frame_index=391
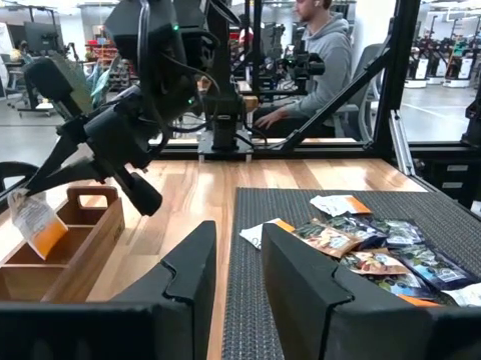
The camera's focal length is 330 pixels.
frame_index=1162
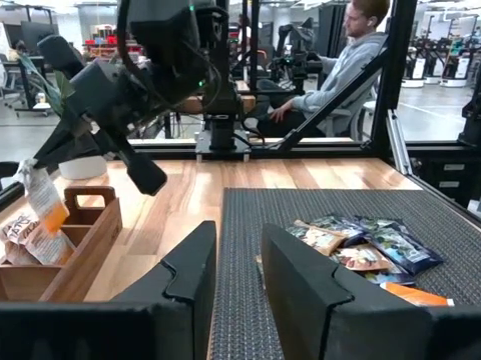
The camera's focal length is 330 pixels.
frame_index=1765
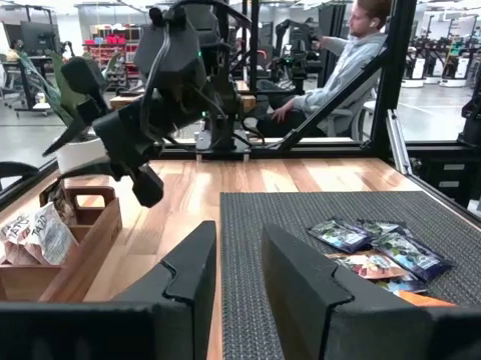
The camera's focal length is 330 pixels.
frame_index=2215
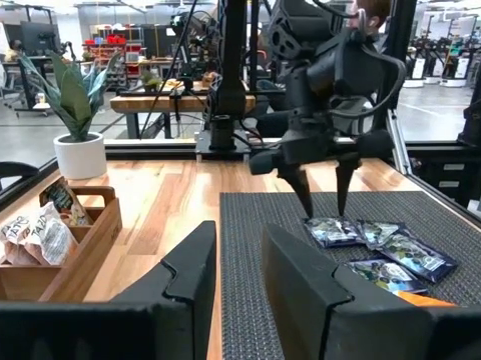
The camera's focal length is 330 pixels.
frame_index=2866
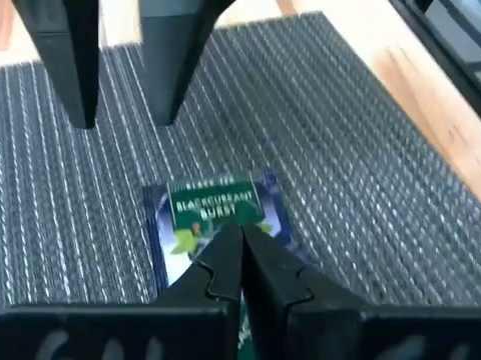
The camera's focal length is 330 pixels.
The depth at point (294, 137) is 18.5 centimetres.
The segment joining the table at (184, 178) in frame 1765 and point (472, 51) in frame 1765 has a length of 486.0 centimetres.
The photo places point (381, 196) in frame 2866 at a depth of 17.2 centimetres.
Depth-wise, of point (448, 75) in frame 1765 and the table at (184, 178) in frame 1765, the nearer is the table at (184, 178) in frame 1765.
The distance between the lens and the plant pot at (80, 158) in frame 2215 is 63.5 centimetres.
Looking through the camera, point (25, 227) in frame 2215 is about 31.1 centimetres away.
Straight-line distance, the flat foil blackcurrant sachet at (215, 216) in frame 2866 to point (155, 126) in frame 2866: 6.6 centimetres.
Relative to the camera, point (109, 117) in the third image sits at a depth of 32.5 centimetres.
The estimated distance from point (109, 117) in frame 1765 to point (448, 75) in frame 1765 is 505.4 centimetres.
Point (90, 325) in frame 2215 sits 3.2 centimetres from the camera.
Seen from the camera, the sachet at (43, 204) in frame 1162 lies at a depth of 31.7 centimetres.
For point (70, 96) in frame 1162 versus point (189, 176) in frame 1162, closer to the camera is point (70, 96) in frame 1162.
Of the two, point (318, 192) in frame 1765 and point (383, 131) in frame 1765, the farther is point (383, 131) in frame 1765.
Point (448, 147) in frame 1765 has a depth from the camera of 80.6 centimetres.
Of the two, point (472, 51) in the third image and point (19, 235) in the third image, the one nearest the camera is point (19, 235) in the third image.
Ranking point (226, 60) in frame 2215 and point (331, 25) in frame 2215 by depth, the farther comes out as point (226, 60) in frame 2215.
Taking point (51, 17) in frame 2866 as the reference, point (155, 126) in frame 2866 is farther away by 7.7 centimetres.
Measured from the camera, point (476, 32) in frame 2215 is 413.4 centimetres away.
